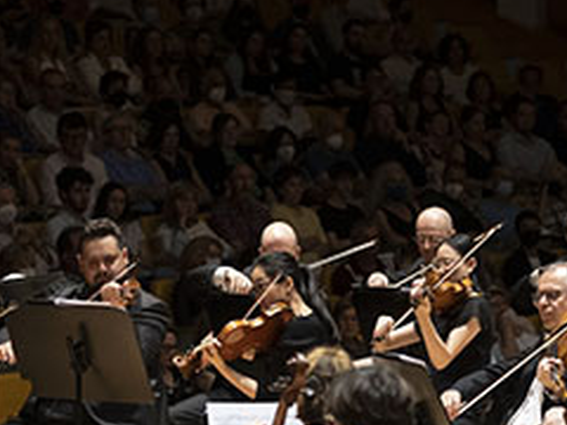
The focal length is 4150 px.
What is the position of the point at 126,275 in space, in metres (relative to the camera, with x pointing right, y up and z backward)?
(-0.53, -0.21, -14.02)

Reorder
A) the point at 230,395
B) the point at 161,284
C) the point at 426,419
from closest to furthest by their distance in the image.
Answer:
the point at 426,419 → the point at 230,395 → the point at 161,284

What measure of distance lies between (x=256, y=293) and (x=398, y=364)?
8.14 feet

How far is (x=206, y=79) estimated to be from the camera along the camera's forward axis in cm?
2354

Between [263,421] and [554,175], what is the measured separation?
13.2 meters

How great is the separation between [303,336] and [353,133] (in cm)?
1004

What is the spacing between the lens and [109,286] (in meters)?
13.8

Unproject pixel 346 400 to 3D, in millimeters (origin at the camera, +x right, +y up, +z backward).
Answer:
(123, -369, -8160)

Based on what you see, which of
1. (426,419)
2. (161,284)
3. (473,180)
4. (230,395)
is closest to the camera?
(426,419)

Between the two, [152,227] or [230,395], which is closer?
[230,395]

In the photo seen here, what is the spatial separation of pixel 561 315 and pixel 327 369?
3.45 meters

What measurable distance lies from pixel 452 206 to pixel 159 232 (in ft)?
7.90

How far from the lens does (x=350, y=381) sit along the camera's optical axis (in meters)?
8.21

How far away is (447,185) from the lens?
2306cm

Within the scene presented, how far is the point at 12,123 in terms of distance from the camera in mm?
21357

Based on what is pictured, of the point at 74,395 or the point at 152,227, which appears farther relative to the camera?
the point at 152,227

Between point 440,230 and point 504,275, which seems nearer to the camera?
point 440,230

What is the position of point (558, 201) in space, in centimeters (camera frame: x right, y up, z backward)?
(158, 6, -2381)

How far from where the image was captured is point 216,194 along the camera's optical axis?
72.2 ft

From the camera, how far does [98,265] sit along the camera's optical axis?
13991 mm

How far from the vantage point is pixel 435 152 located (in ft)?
78.0

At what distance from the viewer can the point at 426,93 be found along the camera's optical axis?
81.1 ft

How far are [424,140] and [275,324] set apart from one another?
379 inches
